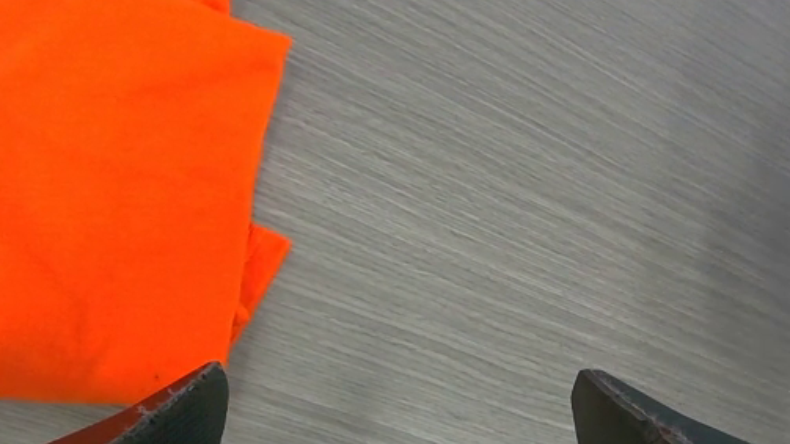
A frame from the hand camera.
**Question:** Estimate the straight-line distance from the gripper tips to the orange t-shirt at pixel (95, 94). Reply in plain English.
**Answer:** Measured from the fingertips, the orange t-shirt at pixel (95, 94) is 0.178 metres away.

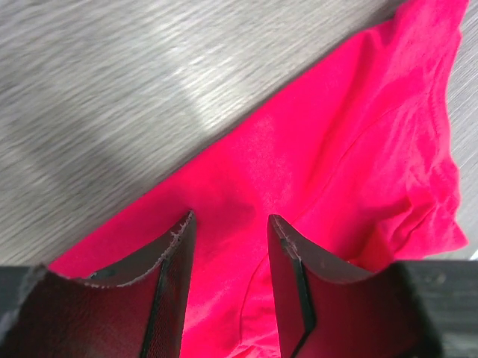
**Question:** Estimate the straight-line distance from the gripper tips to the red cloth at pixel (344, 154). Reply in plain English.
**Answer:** Measured from the fingertips, the red cloth at pixel (344, 154) is 0.083 metres away.

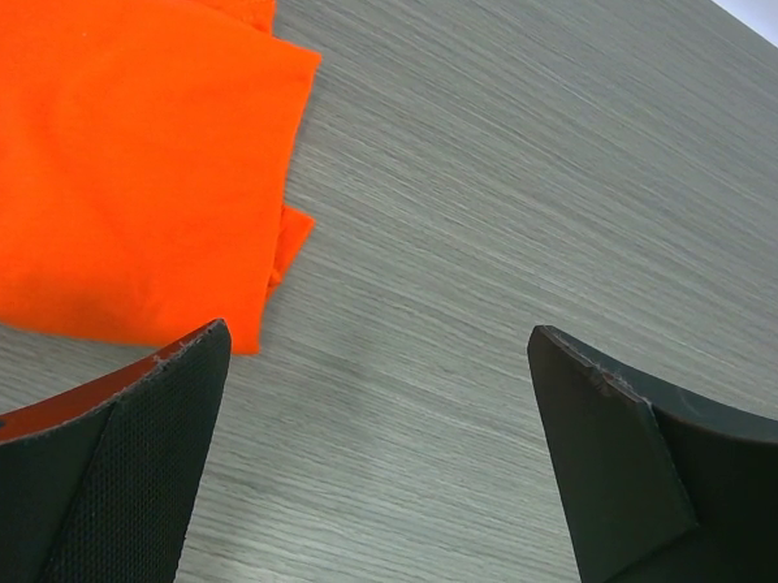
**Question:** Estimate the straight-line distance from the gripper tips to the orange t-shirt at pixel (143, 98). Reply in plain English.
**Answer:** Measured from the fingertips, the orange t-shirt at pixel (143, 98) is 0.174 metres away.

